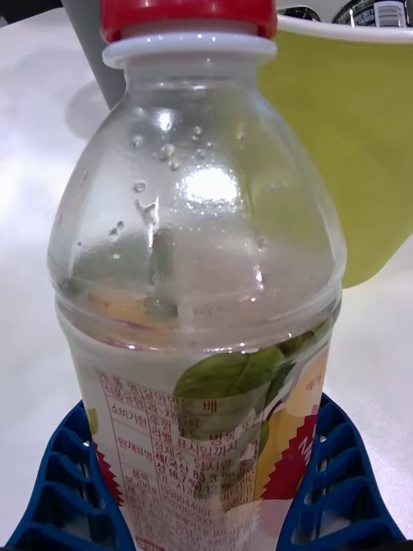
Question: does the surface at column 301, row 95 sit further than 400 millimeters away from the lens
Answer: no

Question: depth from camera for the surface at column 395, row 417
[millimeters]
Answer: 259

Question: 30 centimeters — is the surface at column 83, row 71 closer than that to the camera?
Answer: no

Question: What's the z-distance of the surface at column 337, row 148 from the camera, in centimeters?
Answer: 18.8

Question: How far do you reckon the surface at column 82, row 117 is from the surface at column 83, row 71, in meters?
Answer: 0.153

